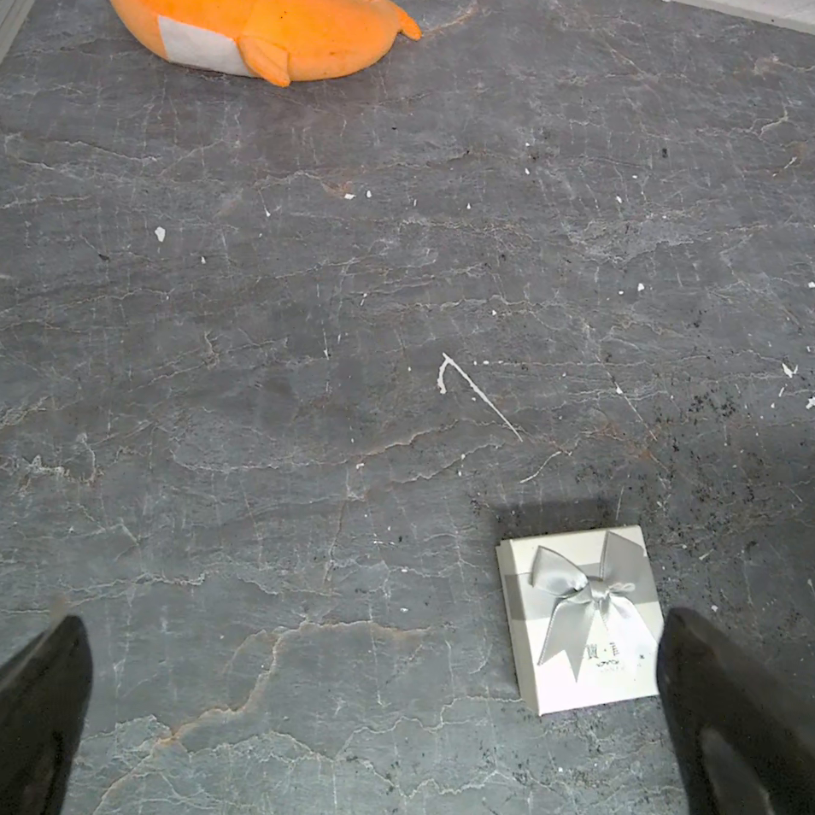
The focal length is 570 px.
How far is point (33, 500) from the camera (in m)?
0.311
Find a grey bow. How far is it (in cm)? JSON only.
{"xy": [591, 595], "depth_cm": 29.0}
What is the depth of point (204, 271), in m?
0.374
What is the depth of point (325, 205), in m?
0.403
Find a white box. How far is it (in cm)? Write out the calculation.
Location: (608, 681)
Endpoints: (510, 629), (659, 605)
Apparent size = sqrt((659 - 510)^2 + (629 - 605)^2) = 151 px
Real size: about 7.7 cm
Distance from the camera = focal length * real size / apparent size = 570 * 7.7 / 151 = 29.1 cm
